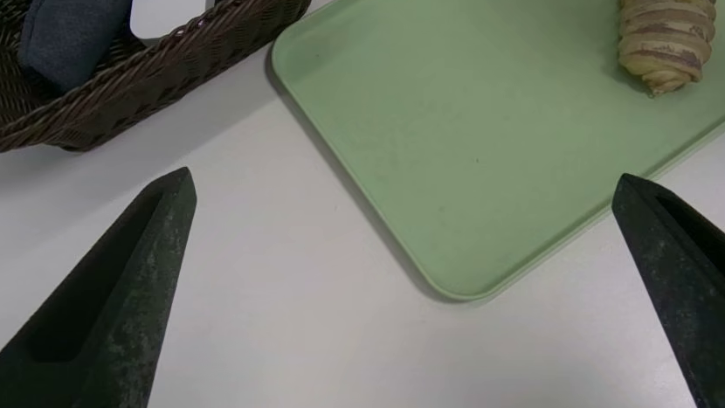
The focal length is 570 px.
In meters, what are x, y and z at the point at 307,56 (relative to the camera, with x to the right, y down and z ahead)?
(-0.045, -0.122, 0.467)

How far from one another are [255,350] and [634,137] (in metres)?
0.324

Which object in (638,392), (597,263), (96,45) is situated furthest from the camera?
(96,45)

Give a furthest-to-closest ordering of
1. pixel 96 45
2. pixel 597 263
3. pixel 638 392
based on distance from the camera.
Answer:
pixel 96 45 > pixel 597 263 > pixel 638 392

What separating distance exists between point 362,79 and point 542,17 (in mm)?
159

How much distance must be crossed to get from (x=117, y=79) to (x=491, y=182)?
26.9cm

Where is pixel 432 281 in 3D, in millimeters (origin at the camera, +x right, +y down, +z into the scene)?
(49, 55, 396)

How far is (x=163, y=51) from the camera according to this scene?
36.1 centimetres

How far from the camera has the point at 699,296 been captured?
9.1 centimetres

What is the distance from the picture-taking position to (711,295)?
8.8 centimetres

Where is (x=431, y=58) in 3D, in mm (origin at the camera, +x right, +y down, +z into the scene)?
(56, -119, 461)

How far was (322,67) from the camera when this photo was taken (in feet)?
1.520

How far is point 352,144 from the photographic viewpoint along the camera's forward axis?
0.440 meters

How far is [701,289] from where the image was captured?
0.091 m

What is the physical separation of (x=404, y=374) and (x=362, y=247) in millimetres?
94

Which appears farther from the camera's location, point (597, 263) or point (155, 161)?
point (155, 161)

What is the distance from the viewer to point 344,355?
15.33 inches

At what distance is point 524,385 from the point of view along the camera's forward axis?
377 millimetres

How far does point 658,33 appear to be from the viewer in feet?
1.356

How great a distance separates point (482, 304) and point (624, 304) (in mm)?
98

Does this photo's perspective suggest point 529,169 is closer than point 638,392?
No

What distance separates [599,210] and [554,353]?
10.8cm
